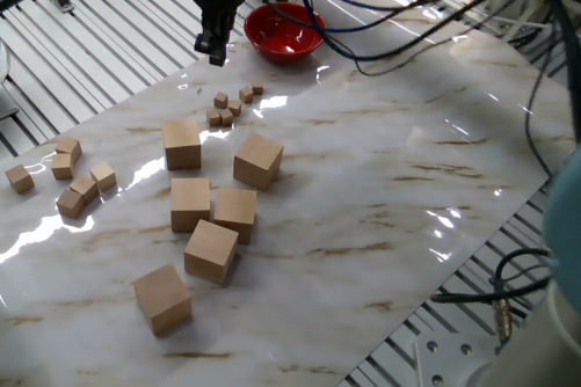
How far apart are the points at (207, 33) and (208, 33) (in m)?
0.001
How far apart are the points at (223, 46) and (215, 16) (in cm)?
7.3
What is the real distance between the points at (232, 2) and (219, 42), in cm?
8.9
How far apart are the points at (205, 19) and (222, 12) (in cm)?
2.3
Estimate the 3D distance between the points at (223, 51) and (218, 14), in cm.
9.0
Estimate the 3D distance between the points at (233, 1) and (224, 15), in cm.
3.7
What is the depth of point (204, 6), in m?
0.652
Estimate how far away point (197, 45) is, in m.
0.676
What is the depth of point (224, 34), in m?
0.707
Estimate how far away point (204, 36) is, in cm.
67.2
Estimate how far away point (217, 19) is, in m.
0.662
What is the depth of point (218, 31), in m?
0.693
